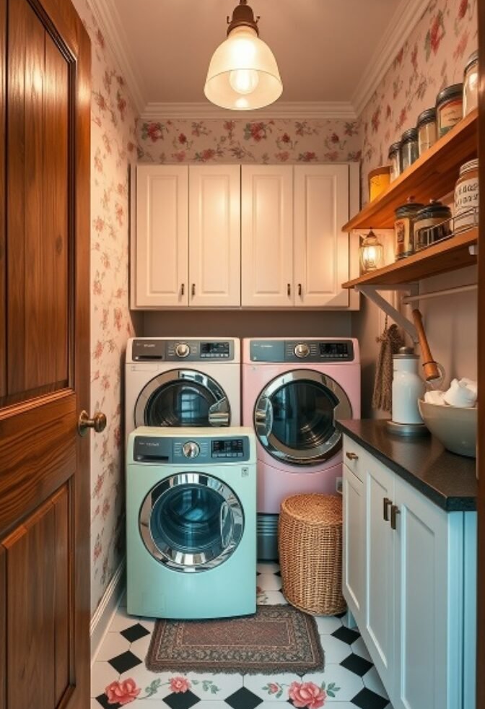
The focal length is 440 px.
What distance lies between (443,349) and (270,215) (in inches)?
51.0

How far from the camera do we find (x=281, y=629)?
1.87 meters

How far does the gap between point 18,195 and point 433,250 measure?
103 centimetres

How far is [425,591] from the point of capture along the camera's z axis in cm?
106

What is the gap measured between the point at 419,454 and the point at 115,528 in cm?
150

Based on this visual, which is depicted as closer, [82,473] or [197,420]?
[82,473]

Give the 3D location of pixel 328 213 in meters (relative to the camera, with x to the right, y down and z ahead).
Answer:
(0.50, -0.82, 2.52)

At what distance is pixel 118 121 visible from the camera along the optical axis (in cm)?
221

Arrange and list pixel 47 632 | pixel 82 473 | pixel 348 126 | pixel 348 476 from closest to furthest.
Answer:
1. pixel 47 632
2. pixel 82 473
3. pixel 348 476
4. pixel 348 126

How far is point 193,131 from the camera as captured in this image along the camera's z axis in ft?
9.04

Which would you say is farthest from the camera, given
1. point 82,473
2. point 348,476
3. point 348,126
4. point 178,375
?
point 348,126

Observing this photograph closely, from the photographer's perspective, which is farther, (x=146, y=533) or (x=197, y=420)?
(x=197, y=420)

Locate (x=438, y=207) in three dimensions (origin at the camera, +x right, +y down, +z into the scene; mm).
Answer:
(626, -469, 1391)

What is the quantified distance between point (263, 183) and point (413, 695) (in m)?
2.34

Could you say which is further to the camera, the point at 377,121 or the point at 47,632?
the point at 377,121

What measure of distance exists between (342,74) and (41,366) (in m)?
2.33

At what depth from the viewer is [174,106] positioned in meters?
2.67

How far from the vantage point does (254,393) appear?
2290 millimetres

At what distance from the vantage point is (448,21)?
1.60 meters

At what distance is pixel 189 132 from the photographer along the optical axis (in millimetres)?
2754

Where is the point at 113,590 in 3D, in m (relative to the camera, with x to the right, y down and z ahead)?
(-0.59, 1.09, 2.01)

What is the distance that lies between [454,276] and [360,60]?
1.38m

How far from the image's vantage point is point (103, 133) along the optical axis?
1.96 meters
